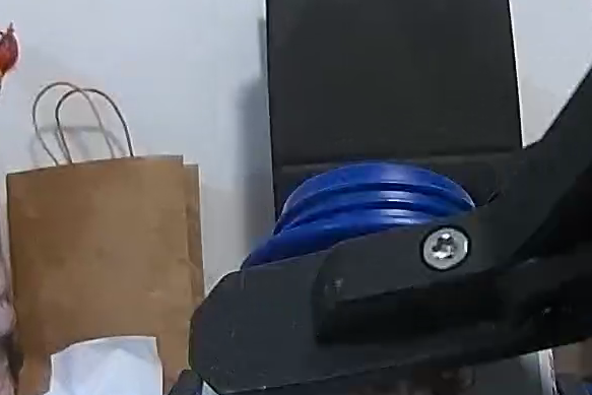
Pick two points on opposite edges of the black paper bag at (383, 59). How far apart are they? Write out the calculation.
Real span ≈ 24.8 cm
Opposite edges: (265, 67), (514, 51)
Span in the image = sqrt((514 - 265)^2 + (67 - 51)^2) = 250 px
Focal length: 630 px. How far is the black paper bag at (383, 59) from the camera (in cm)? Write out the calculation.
Distance from the camera = focal length * real span / span in the image = 630 * 24.8 / 250 = 62.5 cm
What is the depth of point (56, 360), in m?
0.491
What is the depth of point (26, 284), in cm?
56.2
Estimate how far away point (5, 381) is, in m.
0.538
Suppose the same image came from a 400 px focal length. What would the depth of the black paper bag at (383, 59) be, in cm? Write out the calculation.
Distance from the camera = focal length * real span / span in the image = 400 * 24.8 / 250 = 39.7 cm
